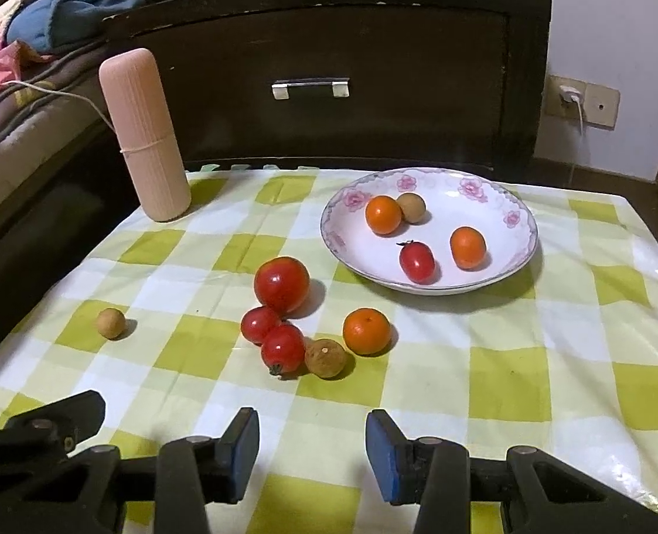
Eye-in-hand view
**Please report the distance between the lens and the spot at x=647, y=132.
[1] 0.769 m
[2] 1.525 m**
1

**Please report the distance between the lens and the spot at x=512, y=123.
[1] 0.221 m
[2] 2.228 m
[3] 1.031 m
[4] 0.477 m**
4

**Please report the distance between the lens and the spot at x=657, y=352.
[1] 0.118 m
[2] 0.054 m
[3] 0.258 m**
3

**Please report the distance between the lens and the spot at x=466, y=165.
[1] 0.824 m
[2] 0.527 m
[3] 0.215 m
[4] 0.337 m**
2

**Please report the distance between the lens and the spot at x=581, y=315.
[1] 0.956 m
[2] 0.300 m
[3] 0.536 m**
2

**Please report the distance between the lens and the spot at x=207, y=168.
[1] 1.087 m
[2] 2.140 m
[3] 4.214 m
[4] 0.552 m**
4

